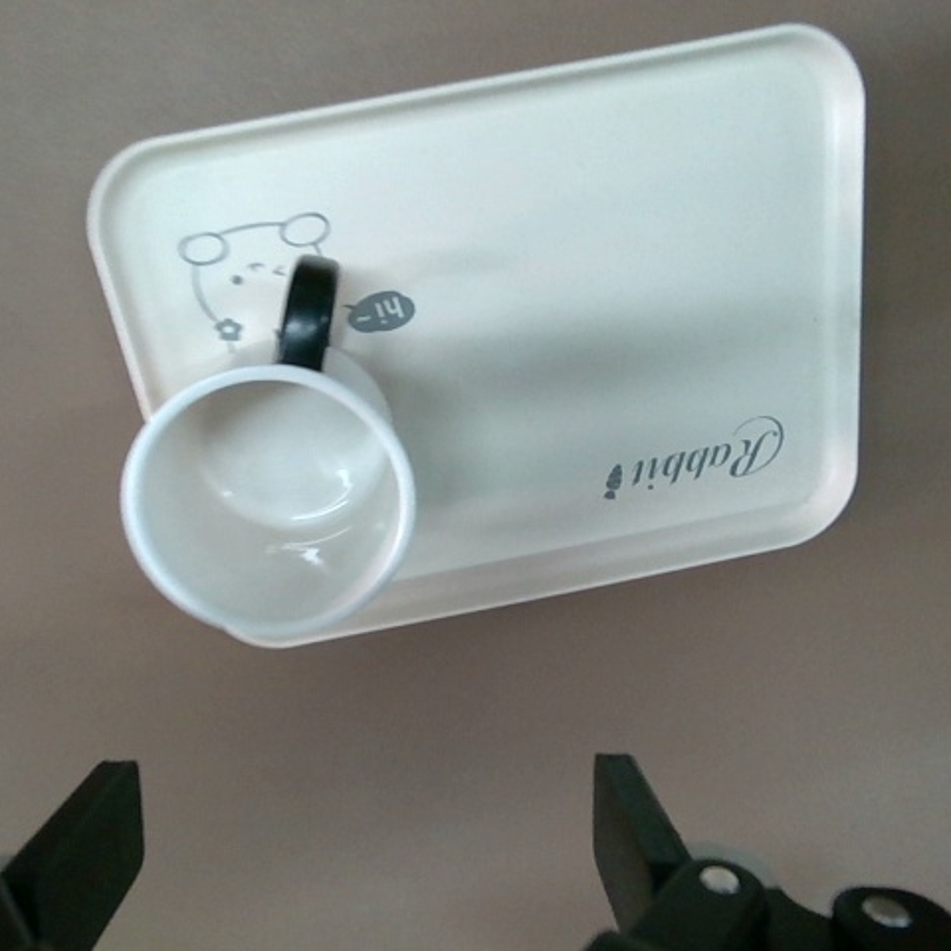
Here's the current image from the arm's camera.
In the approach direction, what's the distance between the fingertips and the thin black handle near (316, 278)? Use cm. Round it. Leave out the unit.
10
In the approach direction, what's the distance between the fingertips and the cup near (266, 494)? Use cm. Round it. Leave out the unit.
18
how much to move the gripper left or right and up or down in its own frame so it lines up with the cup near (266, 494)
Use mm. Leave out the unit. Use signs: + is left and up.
(+58, +42)
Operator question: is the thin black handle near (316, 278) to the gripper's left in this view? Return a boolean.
true
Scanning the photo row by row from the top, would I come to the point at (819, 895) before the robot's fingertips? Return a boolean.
false
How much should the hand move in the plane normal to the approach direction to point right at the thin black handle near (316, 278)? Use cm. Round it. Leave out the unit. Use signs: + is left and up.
(+2, +12)
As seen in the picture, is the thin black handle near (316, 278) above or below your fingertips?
above
